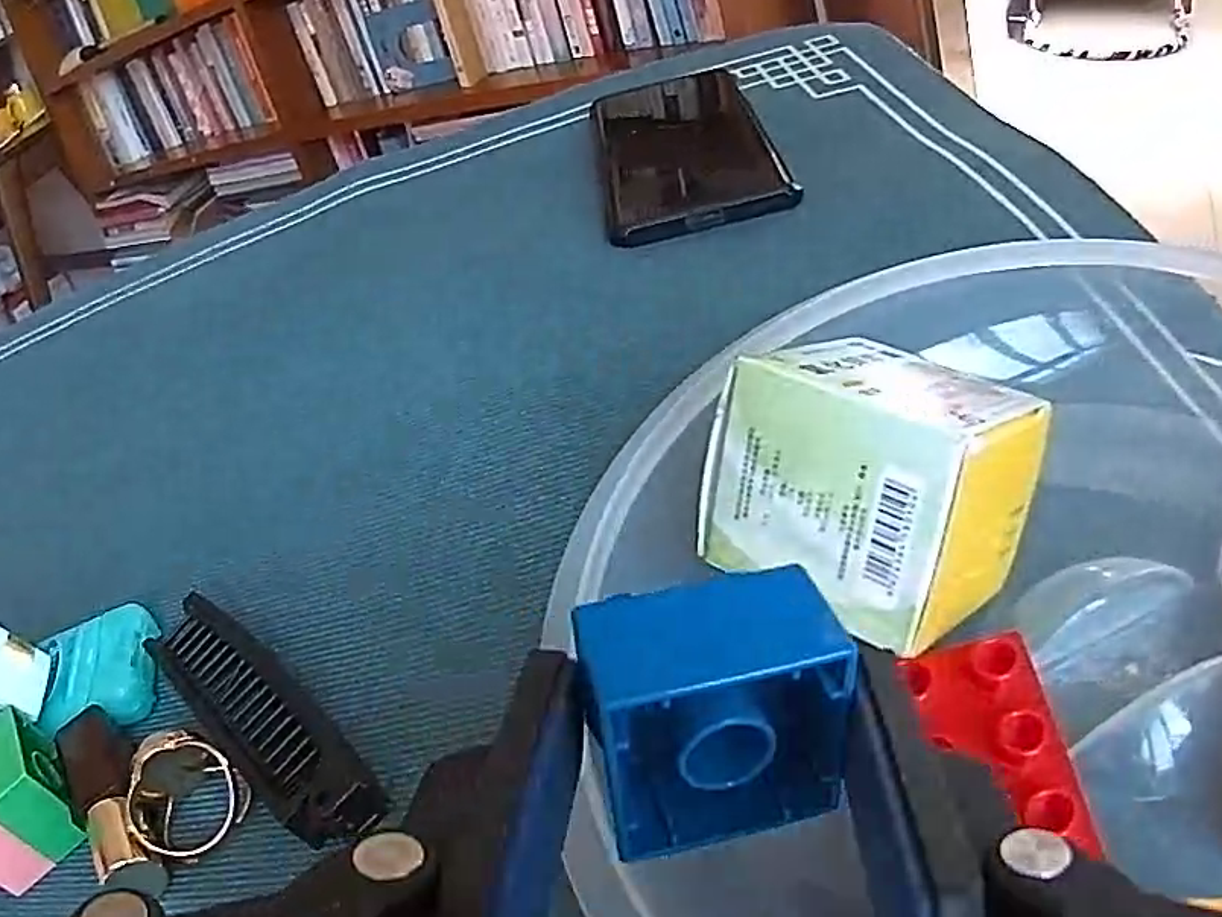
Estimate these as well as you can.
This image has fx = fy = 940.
So to get the black phone to the pink-and-green block located at (5, 799), are we moving it closer to the camera or farther from the camera?
[a] farther [b] closer
[b]

If someone slid the teal case located at (104, 663) over to the black phone, would it travel up or down in the frame?
[a] down [b] up
[b]

which way should the pink-and-green block located at (5, 799) move sideways to be horizontally centered in the image? choose one please.
[a] right [b] left
[a]

What displacement of the lipstick located at (111, 806), in camera-frame left/right, up/down and forward/back, would make it coincide with the teal case located at (104, 663)?
[a] 1.0in left, 1.1in up and 1.6in forward [b] 1.0in left, 1.1in down and 1.6in forward [c] 1.0in right, 1.1in up and 1.6in forward [d] 1.0in right, 1.1in down and 1.6in forward
[a]

If the robot picked up the pink-and-green block located at (5, 799), would it need to carry it left or right to reach the blue block located at (709, 707)?
[a] right [b] left
[a]

